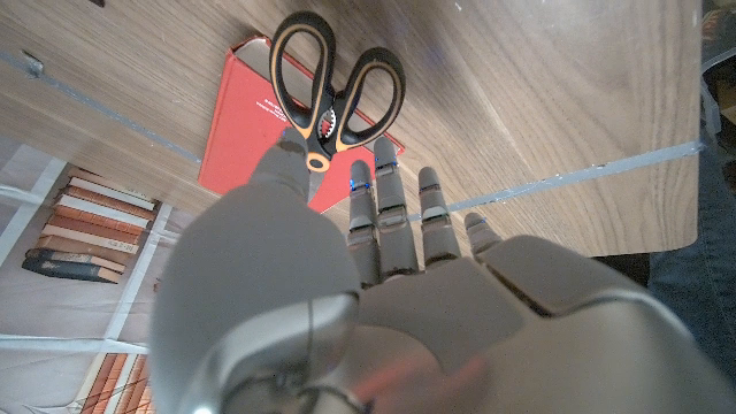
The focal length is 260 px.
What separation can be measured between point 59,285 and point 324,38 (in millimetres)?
599

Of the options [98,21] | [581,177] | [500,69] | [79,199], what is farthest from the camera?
[79,199]

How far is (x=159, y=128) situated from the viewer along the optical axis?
326 millimetres

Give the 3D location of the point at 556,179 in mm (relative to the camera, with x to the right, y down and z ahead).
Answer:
(205, -33, 271)

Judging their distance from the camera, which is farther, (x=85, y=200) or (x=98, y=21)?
(x=85, y=200)

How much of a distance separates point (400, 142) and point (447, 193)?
4.10 inches

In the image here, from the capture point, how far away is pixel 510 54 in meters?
0.177

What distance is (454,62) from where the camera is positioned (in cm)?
18.9

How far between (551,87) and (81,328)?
719mm

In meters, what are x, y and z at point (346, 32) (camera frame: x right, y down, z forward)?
(-0.011, -0.120, 0.185)

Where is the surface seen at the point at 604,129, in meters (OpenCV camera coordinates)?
(0.199, -0.064, 0.211)

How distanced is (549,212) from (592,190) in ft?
0.173

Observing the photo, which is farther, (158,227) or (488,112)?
(158,227)

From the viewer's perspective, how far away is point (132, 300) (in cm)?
48.6

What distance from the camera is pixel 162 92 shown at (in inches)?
10.69

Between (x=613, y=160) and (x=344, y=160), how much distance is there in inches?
9.85

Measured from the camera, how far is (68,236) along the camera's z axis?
452 mm

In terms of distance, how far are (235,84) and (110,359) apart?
0.534 m

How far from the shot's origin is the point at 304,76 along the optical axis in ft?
0.693

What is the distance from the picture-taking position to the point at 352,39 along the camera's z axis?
0.620 ft

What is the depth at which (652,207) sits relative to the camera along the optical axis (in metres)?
0.278

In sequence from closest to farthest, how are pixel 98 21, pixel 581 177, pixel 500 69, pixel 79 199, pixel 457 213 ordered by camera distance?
pixel 500 69, pixel 98 21, pixel 581 177, pixel 457 213, pixel 79 199

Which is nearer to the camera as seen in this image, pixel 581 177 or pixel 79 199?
pixel 581 177
